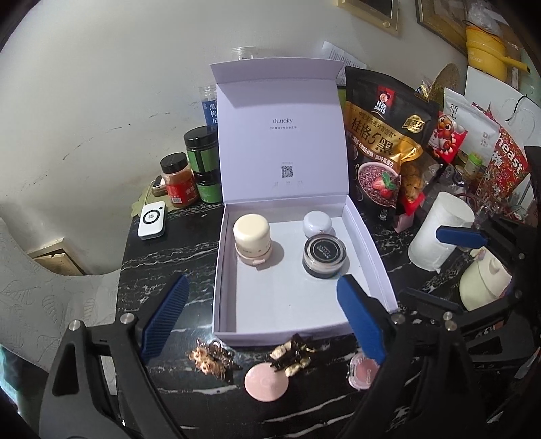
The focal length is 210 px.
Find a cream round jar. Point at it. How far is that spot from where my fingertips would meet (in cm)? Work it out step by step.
Where the fingertips would meet: at (263, 270), depth ≈ 13.1 cm
Cream round jar: at (250, 229), depth ≈ 29.3 cm
Forward = object depth - fingertip depth = 29.3 - 13.1 = 16.2 cm
Right of the fingertips ≈ -1.8 cm
Down from the fingertips ≈ -1.7 cm
Straight-line distance = √(forward² + right² + down²) = √(16.2² + (-1.8)² + (-1.7)²) = 16.4 cm
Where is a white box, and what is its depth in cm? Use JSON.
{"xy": [279, 107], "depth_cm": 32.6}
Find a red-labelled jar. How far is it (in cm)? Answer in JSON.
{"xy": [177, 173], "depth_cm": 39.0}
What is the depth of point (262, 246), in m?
0.299
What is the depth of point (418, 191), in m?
0.296
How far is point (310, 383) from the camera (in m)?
0.191
